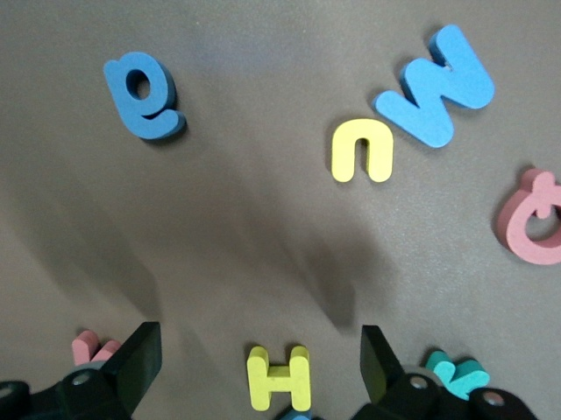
- Up or down, and how much, to bring the fingers in line with the letters at (x=279, y=377) in the wrist camera picture, in millimetres?
- 16 mm down
- Estimate how far the letters at (x=279, y=377) sits to the left or right of the gripper tips. Give it in millimetres.
- 8 mm to the right
- Range to the letters at (x=279, y=377), in millimetres?
- 161 mm
